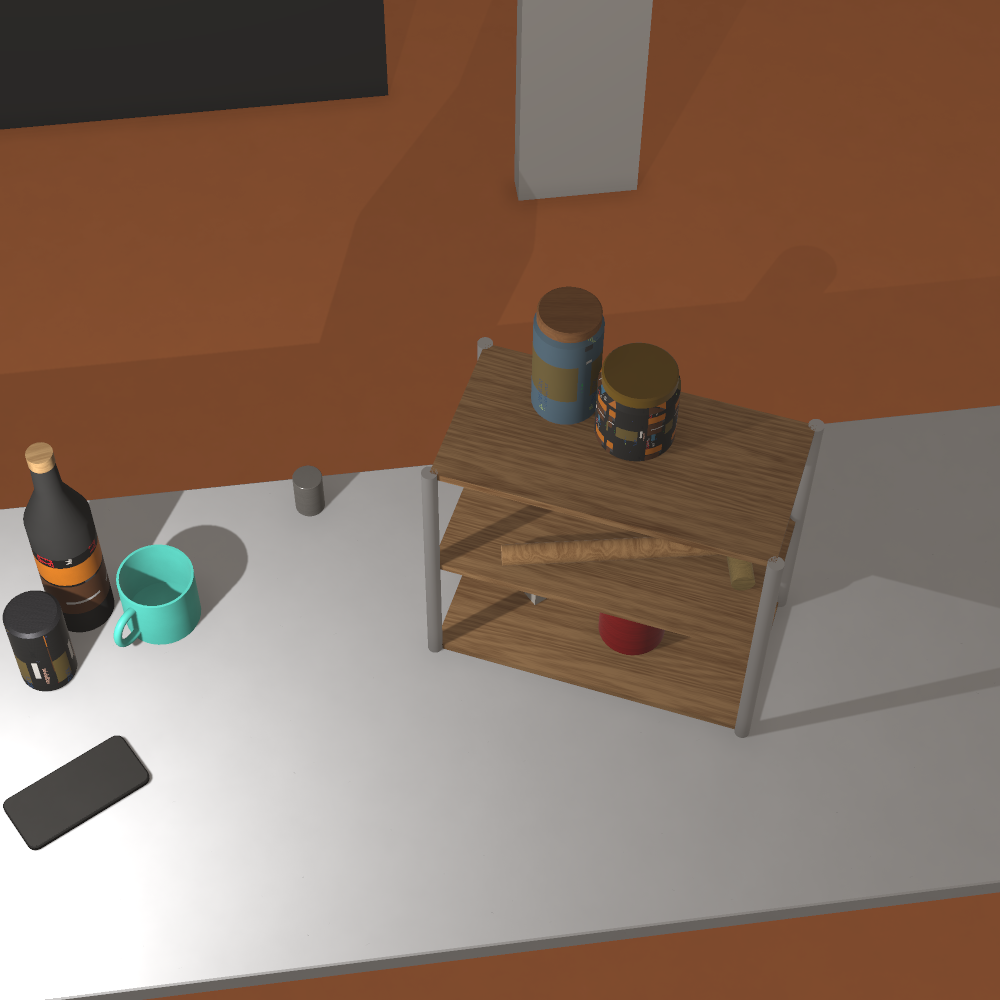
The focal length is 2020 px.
For this image, determine the depth of the bottle seen at x=66, y=545.
A. 365 centimeters B. 228 centimeters

B

At what distance from the camera does the jar seen at x=567, y=355 appear?
A. 97 centimeters B. 445 centimeters C. 208 centimeters

C

How far into the scene is the mug seen at x=157, y=596, counting from the camera?
A. 372 centimeters B. 245 centimeters C. 161 centimeters

B

